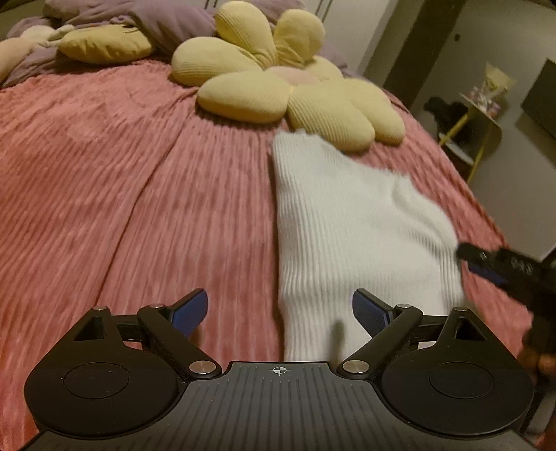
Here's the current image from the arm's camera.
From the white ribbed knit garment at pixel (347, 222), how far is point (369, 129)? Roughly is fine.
25 cm.
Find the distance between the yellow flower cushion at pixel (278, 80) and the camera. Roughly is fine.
42 cm.
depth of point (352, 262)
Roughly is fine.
20 cm.
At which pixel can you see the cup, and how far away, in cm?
Cup not found.
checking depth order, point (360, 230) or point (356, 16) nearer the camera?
Point (360, 230).
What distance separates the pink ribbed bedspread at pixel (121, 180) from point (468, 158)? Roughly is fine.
225 cm.
